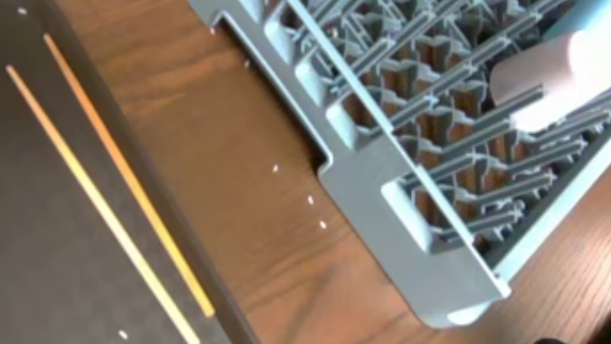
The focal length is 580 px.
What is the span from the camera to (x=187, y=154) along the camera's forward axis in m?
0.445

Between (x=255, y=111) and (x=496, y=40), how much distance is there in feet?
0.779

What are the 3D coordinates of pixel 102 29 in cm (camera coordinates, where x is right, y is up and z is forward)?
(-16.1, 11.3, 44.3)

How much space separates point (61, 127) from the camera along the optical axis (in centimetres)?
40.3

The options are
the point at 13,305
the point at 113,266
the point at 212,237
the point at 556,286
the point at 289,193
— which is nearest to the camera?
the point at 13,305

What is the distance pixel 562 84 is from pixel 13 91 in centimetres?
43.9

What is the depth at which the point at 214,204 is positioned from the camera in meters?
0.443

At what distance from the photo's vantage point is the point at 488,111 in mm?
555

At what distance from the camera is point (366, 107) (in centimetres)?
40.8

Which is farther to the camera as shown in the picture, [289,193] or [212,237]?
[289,193]

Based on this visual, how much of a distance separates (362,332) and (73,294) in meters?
0.224

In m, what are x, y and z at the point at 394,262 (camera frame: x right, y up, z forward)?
(0.070, -0.073, 0.477)

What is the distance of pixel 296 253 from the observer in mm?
462

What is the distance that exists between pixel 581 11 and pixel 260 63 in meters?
0.317

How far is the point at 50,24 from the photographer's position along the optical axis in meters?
0.421

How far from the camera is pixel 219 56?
482mm

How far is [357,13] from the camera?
0.544 m

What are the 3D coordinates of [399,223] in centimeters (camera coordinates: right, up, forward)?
(6.9, -3.9, 44.6)

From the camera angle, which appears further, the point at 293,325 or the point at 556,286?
the point at 556,286

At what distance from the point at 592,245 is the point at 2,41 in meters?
0.571

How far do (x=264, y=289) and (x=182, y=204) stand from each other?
90 millimetres

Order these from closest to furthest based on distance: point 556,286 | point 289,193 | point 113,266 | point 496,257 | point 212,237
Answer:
point 113,266 < point 212,237 < point 289,193 < point 496,257 < point 556,286

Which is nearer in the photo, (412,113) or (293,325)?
(293,325)
